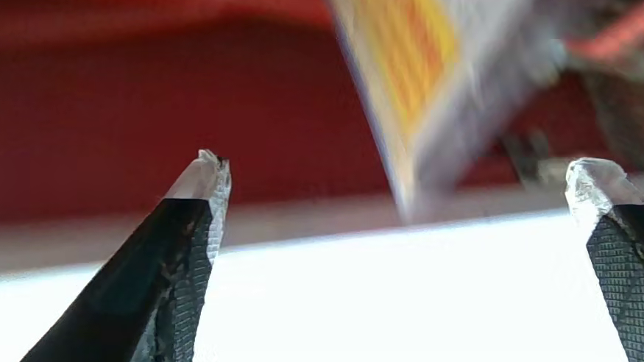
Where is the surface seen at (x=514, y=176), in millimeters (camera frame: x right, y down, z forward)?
(118, -3, 283)

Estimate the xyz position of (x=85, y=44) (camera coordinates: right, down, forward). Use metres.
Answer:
(-0.116, -0.067, 0.244)

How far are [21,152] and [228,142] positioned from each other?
9.1cm

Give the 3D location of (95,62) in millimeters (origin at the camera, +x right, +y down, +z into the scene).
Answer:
(-111, -58, 244)

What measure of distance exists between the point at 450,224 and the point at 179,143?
145 mm

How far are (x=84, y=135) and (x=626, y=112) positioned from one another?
0.358m

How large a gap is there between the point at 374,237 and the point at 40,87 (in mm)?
172

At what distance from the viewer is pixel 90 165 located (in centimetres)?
23.0

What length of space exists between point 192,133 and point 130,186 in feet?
0.131

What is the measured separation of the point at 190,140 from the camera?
0.815ft

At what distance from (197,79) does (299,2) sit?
0.255 ft

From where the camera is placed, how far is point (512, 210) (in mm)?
264

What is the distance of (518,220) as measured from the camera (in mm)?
264

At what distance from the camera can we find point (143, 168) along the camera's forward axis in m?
0.237

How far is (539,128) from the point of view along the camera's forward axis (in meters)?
0.323

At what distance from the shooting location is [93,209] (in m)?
0.224

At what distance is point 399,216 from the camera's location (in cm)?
23.9

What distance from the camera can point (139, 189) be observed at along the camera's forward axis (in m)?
0.233
